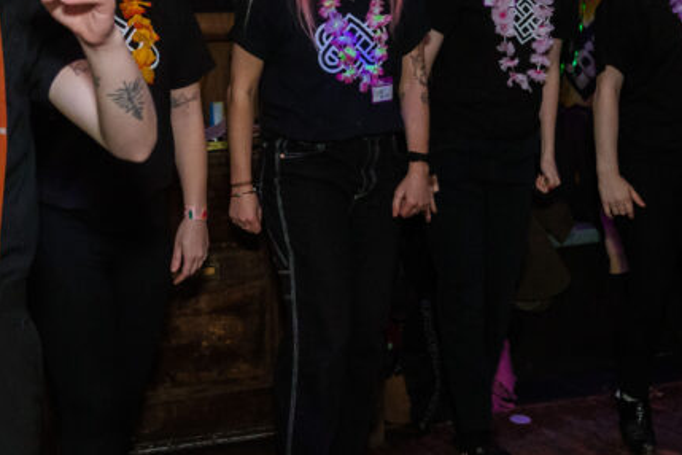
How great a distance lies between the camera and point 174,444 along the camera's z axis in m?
3.75

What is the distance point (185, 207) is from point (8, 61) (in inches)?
48.5

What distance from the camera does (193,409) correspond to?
3.75 meters

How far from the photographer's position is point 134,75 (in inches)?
65.2

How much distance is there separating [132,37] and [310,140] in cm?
54

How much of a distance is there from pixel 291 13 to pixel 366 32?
18cm

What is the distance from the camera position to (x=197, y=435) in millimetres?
3781

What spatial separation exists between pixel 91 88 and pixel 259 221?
1.47 metres

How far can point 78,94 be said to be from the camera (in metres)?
1.70

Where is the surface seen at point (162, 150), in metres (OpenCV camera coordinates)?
(-0.34, -0.15, 2.45)

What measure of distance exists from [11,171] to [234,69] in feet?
4.59

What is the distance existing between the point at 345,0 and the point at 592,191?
1860 mm

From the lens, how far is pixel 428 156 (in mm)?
3339

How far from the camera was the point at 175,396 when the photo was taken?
3.72m

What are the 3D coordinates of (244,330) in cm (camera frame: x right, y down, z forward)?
(-28, 30, 378)

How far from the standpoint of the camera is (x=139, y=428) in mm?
3689

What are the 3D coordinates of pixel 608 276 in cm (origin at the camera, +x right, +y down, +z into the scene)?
(91, 16, 467)

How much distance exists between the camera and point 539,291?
4.06 meters
